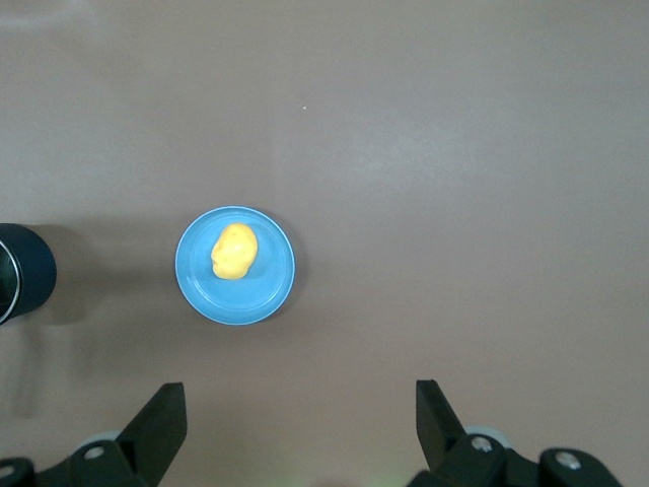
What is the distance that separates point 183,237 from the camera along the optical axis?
2.108ft

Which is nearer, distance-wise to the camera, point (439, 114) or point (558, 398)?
point (439, 114)

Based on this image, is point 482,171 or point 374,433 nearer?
point 482,171

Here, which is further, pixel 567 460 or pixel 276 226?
pixel 276 226

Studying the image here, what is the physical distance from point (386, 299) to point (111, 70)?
1.957 ft

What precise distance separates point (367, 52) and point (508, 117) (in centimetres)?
25.2

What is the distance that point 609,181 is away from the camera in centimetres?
64.4

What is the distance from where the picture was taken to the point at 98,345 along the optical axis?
695 mm

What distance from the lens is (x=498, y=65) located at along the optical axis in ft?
2.058

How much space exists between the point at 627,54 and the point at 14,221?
1052mm

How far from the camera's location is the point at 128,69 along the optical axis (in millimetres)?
638

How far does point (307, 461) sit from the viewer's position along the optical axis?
28.07 inches

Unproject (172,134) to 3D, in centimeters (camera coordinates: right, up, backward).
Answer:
(-25.6, 18.4, -64.9)

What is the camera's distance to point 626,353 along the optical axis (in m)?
0.678

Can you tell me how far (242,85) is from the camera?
2.093 feet

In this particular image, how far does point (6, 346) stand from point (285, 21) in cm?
74.5

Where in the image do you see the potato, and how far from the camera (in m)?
(234, 253), 0.604 m

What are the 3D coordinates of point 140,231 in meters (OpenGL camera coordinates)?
(-0.320, 0.023, -0.669)
